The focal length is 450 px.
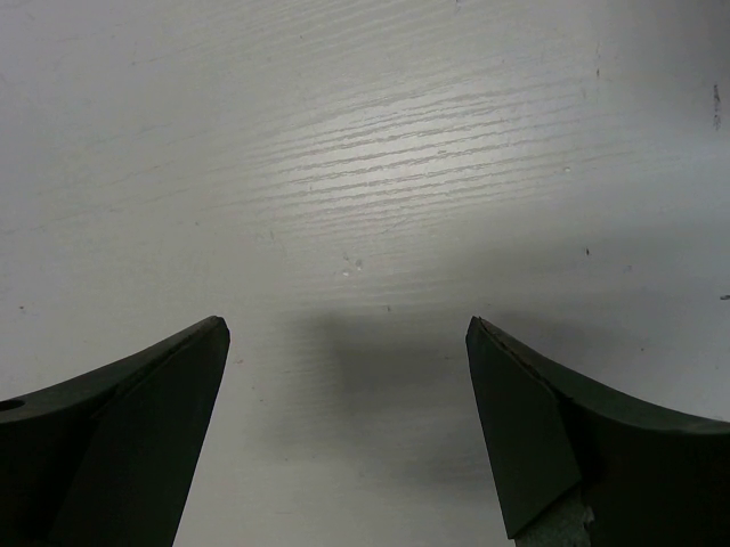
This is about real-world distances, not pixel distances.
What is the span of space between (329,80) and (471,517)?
7.80 inches

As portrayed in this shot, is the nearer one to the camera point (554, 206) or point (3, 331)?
point (554, 206)

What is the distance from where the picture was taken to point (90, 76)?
0.21 meters

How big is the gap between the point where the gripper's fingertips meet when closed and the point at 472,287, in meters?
0.06

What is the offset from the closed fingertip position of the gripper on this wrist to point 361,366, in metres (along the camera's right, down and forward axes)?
(0.004, 0.022, 0.049)

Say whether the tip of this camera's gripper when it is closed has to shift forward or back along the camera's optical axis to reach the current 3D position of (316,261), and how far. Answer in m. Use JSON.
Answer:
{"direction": "forward", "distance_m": 0.046}

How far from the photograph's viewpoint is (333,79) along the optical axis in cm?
18.2

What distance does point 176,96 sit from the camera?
19.9 cm

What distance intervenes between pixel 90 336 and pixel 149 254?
5.8 centimetres

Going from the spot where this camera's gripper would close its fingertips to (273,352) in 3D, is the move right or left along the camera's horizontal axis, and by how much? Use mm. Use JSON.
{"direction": "left", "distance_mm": 36}

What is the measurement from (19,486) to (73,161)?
20.0 cm

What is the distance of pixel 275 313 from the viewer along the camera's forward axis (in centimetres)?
20.3

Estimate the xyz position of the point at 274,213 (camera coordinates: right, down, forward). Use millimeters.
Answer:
(-40, -29, 197)

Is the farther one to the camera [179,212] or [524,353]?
[179,212]

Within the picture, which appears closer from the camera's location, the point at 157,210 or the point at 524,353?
the point at 524,353

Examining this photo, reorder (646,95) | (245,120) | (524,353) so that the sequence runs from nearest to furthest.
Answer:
(524,353) < (646,95) < (245,120)

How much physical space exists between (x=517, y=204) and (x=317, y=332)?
0.10 metres

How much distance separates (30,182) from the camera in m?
0.22

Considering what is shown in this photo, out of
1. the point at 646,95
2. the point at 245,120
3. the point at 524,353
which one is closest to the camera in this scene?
the point at 524,353

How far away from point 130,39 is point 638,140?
21.7cm

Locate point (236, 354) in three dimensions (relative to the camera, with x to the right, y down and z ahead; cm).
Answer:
(-6.1, 3.5, 21.1)

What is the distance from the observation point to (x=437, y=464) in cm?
19.7

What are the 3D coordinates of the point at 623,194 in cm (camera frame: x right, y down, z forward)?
(9.6, -3.2, 16.5)

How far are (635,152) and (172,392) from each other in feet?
0.57

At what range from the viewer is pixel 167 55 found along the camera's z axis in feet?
0.65

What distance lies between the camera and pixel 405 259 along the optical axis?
0.19 meters

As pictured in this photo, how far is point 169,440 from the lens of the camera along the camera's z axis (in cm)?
10.7
